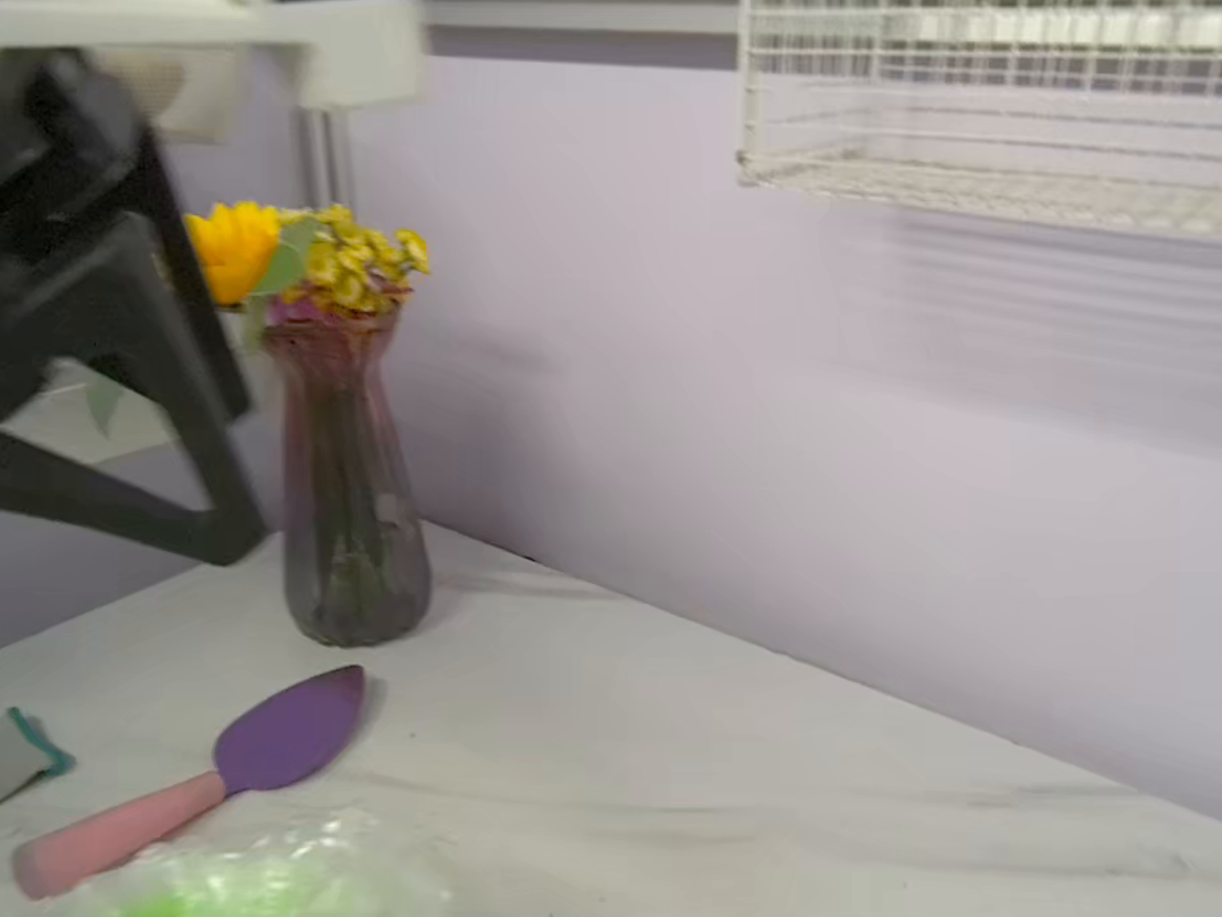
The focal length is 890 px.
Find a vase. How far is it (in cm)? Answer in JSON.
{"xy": [356, 567], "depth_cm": 62.6}
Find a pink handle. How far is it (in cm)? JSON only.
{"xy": [45, 855], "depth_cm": 41.8}
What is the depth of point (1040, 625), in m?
0.571
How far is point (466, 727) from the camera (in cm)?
57.5
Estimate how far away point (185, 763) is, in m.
0.534
